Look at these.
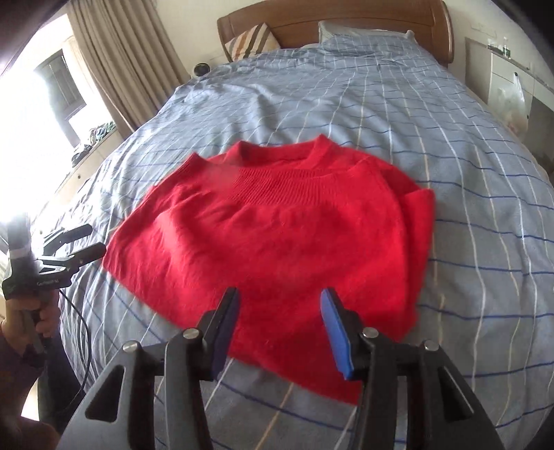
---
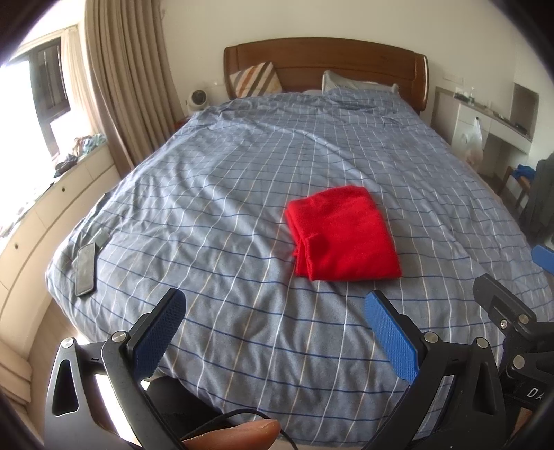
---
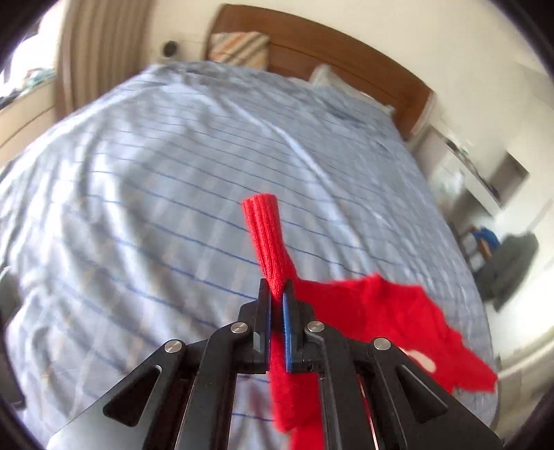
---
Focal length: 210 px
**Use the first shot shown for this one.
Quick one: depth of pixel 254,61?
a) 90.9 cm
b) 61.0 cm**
a

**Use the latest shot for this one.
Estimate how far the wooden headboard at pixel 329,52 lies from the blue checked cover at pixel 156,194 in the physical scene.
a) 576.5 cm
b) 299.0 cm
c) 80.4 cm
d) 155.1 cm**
d

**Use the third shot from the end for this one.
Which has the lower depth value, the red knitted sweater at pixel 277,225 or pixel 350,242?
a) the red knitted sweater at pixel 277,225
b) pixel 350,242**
b

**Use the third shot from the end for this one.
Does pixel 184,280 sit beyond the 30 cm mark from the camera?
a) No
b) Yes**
a

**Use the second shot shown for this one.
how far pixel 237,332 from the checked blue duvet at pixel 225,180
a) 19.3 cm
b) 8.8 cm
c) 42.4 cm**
c

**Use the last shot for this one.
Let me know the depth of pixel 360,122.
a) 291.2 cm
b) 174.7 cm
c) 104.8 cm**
c

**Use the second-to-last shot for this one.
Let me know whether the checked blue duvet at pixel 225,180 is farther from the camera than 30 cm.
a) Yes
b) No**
a

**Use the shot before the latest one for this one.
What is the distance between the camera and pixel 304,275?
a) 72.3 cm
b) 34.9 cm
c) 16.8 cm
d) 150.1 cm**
b

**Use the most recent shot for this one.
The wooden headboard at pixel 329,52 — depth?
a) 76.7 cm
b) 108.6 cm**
b

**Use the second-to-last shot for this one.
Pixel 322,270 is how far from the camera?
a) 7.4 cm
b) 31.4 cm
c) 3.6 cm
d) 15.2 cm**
b

